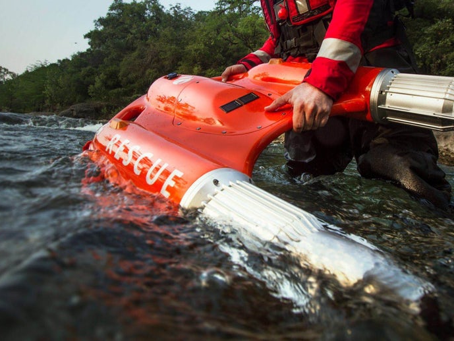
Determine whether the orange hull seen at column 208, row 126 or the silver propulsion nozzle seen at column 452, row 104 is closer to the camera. The silver propulsion nozzle.
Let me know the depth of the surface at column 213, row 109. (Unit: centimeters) ~96.7 centimeters.
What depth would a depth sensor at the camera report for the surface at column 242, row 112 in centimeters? ~96.4 centimeters.
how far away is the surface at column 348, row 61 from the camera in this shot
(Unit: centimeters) ~90.3 centimeters.
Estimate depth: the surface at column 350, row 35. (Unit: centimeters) ~91.1 centimeters.
